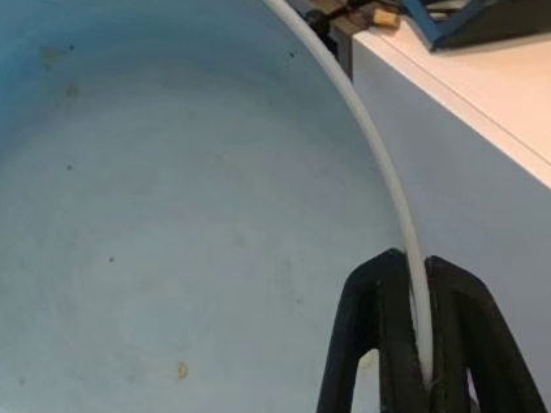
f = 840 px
[request] I'd like the distance from the camera to pixel column 508, row 150.
[a] 32.2 centimetres
[b] 62.2 centimetres
[reply] b
[request] Say the depth of pixel column 545, row 31.
[a] 73.9 centimetres
[b] 43.9 centimetres
[c] 26.1 centimetres
[reply] a
[request] Along the viewing direction, how far away is pixel column 538, row 89?
[a] 67.9 centimetres
[b] 36.7 centimetres
[c] 19.9 centimetres
[d] 125.4 centimetres
[reply] a
[request] I need the actual distance from pixel column 422, row 72 to pixel column 543, row 236, not the on-screen one.
[a] 17.8 centimetres
[b] 35.3 centimetres
[reply] a
[request] Say the depth of pixel column 464, row 97.
[a] 146.8 centimetres
[b] 67.6 centimetres
[reply] b
[request] Tell me if pixel column 422, row 72 is nearer to the camera than 40 centimetres.
[a] No
[b] Yes
[reply] a
